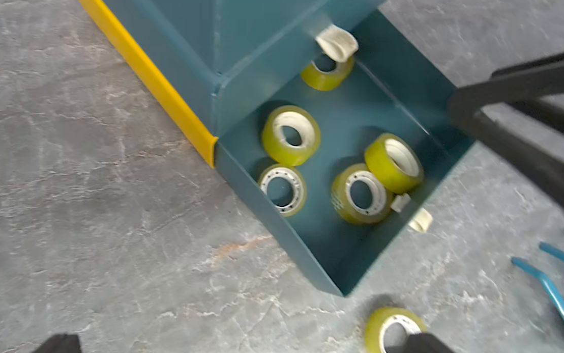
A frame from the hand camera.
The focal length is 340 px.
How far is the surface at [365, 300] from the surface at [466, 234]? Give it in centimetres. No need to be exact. Roughly 11 centimetres.
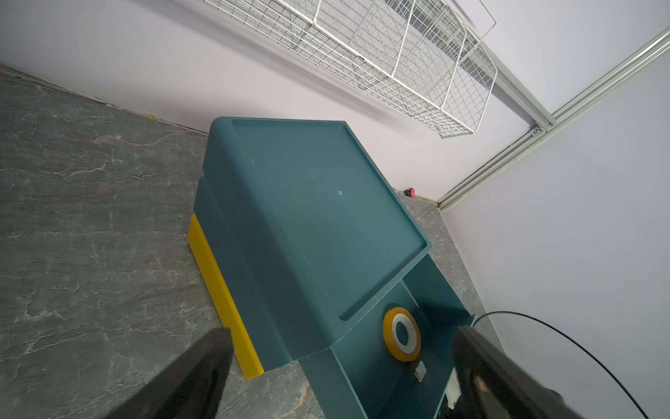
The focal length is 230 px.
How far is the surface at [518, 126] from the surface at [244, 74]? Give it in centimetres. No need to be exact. Roughly 76 centimetres.
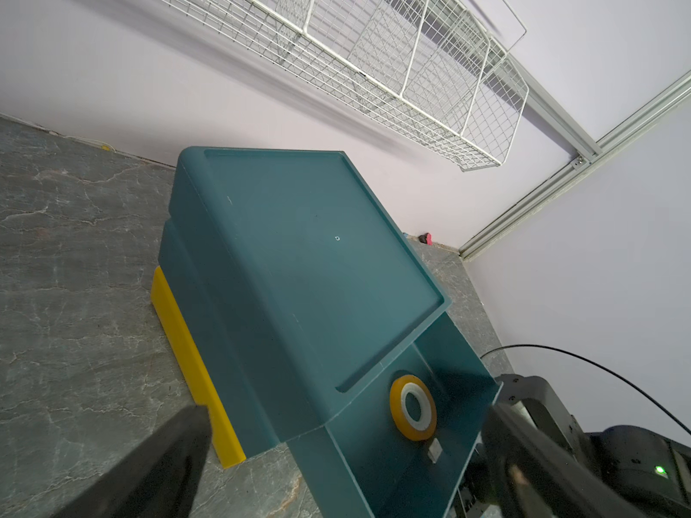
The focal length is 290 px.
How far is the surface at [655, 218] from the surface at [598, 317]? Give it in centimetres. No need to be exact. Roughly 23 centimetres.
